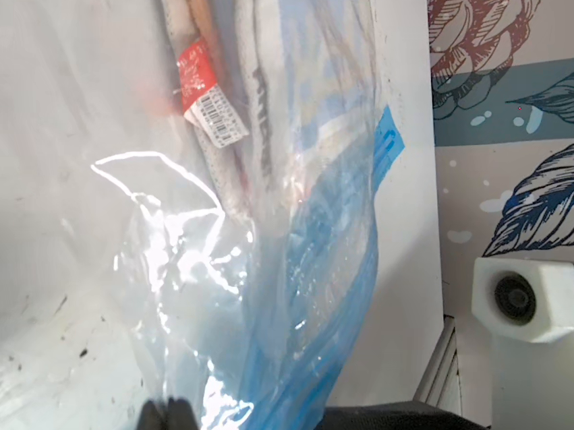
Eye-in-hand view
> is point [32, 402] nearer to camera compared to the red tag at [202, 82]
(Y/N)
Y
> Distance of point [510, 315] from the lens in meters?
0.240
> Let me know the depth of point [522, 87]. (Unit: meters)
0.619
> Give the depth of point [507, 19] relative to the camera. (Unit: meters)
0.611
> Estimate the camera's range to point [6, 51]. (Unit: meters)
0.093
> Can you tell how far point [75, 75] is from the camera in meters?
0.112
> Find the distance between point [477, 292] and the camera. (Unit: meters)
0.252
